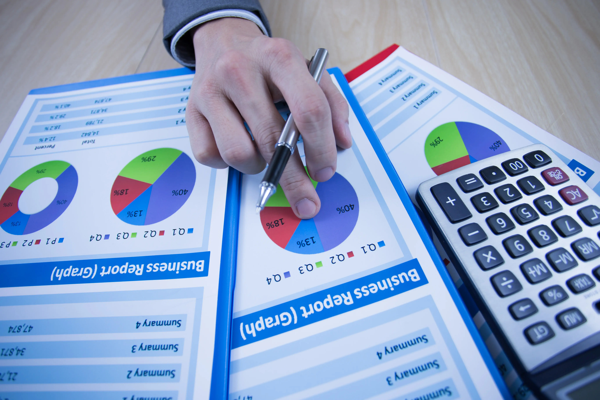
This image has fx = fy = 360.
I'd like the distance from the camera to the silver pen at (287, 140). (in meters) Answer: It's about 0.259m away.
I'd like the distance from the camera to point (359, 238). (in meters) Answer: It's about 0.267m away.
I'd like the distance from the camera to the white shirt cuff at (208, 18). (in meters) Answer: It's about 0.340m away.
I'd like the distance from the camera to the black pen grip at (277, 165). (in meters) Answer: It's about 0.248m away.
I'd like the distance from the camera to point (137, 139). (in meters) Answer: It's about 0.345m away.
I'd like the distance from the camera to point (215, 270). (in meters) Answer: It's about 0.262m away.
